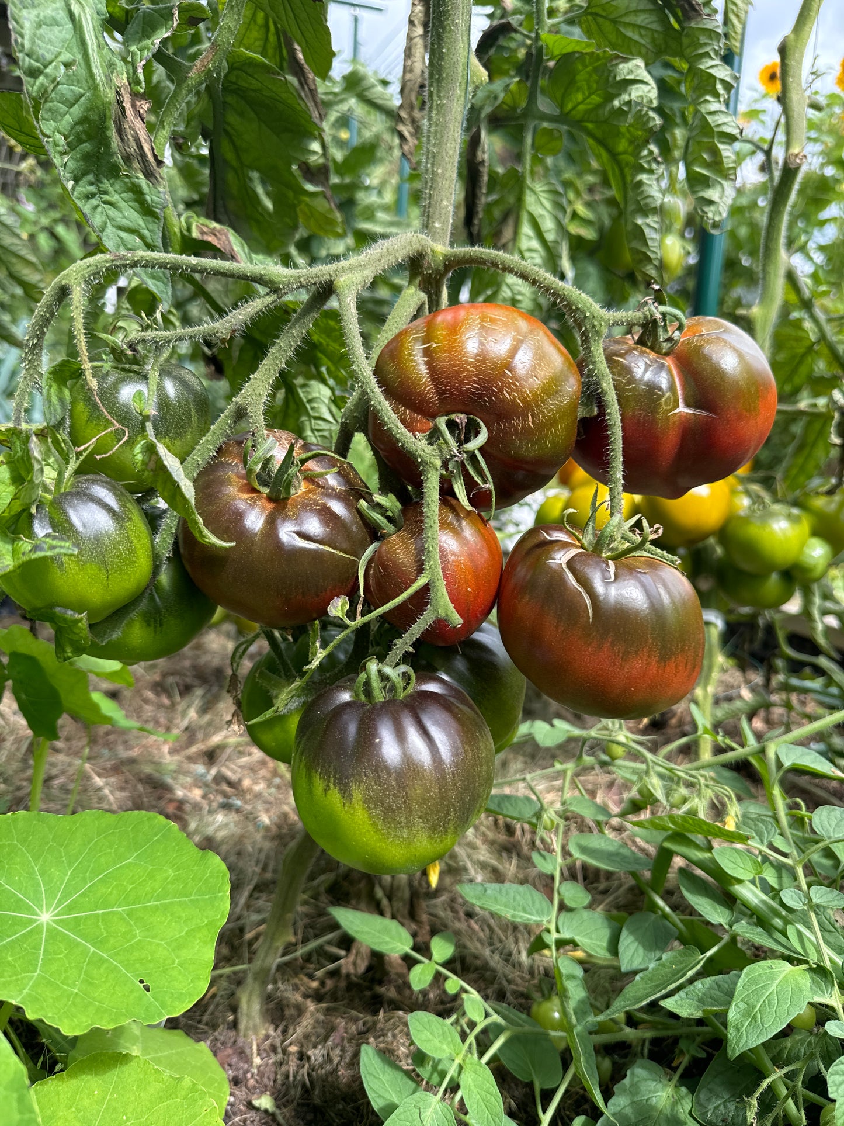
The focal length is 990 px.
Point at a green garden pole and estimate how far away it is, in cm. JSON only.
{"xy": [715, 238], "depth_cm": 73.6}
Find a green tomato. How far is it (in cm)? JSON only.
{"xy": [117, 403], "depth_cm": 40.2}
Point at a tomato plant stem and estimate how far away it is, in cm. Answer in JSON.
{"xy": [275, 932], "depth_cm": 52.9}
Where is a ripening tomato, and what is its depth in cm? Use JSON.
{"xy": [484, 390], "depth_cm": 35.9}
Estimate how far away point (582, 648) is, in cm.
36.9
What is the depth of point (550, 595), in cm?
37.1
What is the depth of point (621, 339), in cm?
41.3
